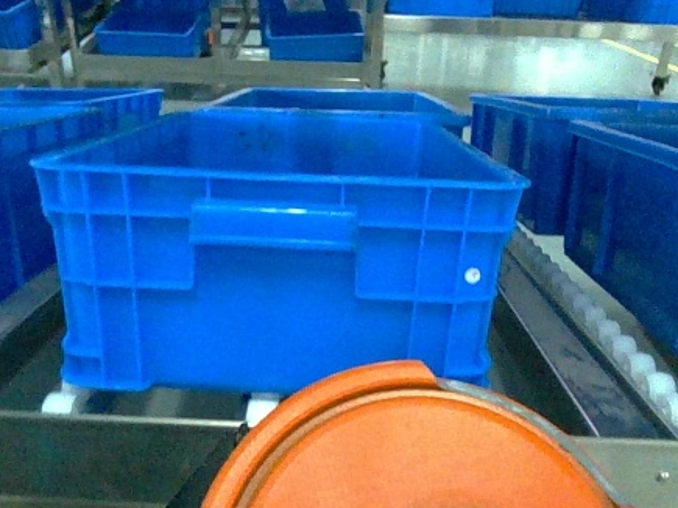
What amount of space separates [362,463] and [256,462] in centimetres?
1.2

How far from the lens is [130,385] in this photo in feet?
1.42

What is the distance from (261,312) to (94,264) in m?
0.11

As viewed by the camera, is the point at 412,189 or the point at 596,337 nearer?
the point at 412,189

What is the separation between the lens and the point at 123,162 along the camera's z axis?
54.5 cm

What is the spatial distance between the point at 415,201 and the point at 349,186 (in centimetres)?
4.2

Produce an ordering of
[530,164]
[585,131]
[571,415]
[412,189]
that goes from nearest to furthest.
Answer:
[412,189] → [571,415] → [585,131] → [530,164]

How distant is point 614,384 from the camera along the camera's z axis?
492 millimetres

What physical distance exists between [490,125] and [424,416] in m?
1.11

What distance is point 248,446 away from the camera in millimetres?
69

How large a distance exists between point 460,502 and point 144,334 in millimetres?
391

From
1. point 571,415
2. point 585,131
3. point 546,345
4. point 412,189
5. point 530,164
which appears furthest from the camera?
point 530,164

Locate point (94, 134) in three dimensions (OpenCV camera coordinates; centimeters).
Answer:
(-31.5, -15.3, 80.5)

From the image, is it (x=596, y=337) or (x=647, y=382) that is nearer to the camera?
(x=647, y=382)

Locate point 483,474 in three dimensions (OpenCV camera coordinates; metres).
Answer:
(0.016, 0.025, 0.068)

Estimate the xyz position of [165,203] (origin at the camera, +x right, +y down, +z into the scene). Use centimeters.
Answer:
(-10.9, -3.2, 39.5)

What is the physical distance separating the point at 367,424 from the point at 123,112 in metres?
1.05

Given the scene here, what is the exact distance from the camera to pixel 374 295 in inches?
16.21

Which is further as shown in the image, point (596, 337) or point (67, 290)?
point (596, 337)

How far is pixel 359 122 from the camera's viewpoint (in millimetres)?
802

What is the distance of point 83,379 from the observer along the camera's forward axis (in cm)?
43.2

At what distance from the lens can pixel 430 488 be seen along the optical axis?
67mm

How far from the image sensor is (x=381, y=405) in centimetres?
6.8
